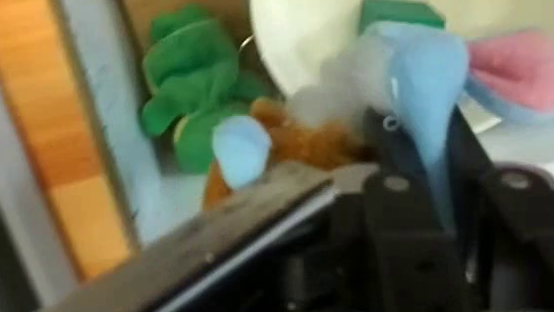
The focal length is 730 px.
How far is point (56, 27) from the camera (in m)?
0.225
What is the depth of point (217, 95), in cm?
30.6
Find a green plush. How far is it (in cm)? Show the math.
Location: (205, 89)
Endpoints: (145, 130), (232, 42)
Span in pixels = sqrt((232 - 145)^2 + (130 - 42)^2) = 124 px
True span ≈ 5.2 cm
Depth = focal length * true span / span in pixels = 730 * 5.2 / 124 = 30.6 cm
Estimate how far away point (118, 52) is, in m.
0.288
